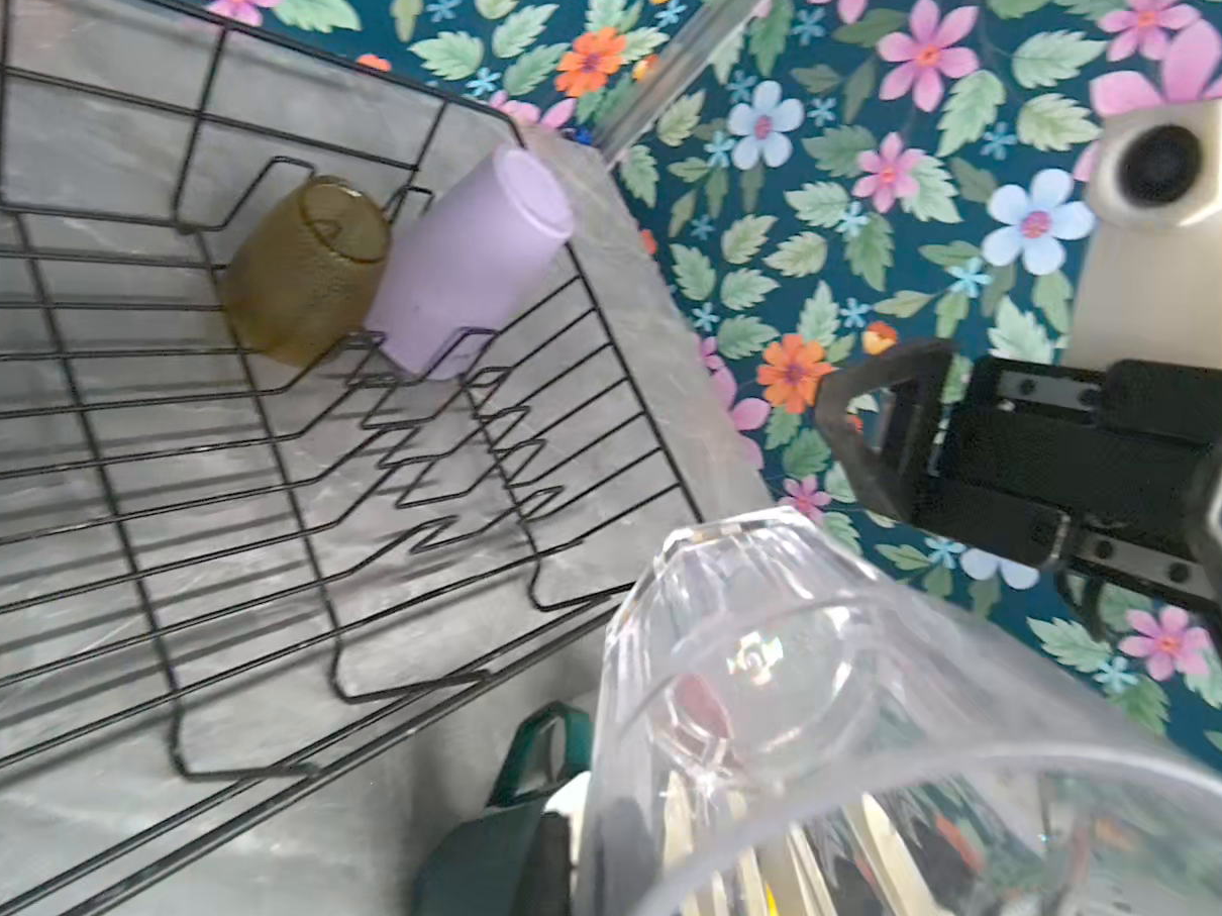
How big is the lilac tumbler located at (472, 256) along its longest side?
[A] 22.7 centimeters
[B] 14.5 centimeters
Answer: B
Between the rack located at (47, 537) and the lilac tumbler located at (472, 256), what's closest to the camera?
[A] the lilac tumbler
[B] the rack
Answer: B
